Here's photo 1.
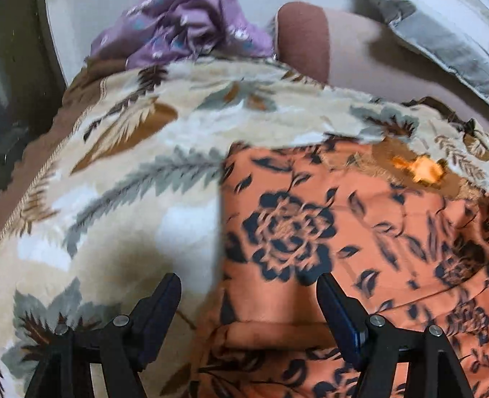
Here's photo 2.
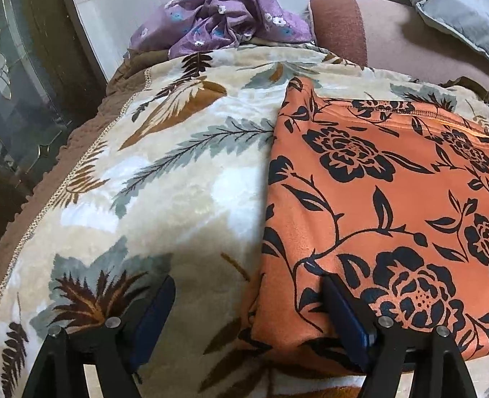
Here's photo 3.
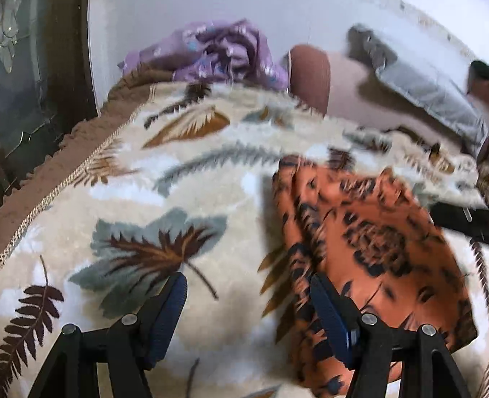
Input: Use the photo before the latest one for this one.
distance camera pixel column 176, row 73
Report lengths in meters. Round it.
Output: Approximately 0.41 metres.
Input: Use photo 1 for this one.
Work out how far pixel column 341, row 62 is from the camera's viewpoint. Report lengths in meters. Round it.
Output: Approximately 0.37 metres.
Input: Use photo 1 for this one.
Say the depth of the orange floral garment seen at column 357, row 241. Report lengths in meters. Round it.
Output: Approximately 0.15 metres.
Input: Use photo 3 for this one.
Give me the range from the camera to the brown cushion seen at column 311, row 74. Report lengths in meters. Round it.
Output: Approximately 0.55 metres.
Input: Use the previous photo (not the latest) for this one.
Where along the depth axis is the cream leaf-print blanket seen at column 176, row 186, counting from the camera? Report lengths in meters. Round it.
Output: Approximately 0.19 metres.
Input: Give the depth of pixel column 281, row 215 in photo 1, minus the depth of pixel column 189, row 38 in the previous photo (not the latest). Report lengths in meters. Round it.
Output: -0.21 metres.
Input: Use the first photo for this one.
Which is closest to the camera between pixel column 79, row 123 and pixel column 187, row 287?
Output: Pixel column 187, row 287.
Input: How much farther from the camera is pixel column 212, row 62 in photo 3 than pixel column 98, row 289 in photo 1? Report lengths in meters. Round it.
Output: 0.36 metres.
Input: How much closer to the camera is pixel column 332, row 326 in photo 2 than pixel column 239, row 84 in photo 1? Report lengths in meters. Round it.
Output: 0.24 metres.
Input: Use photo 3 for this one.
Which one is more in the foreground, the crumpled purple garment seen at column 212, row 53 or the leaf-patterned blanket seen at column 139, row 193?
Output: The leaf-patterned blanket.
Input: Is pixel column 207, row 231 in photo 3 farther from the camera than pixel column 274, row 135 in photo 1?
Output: No.
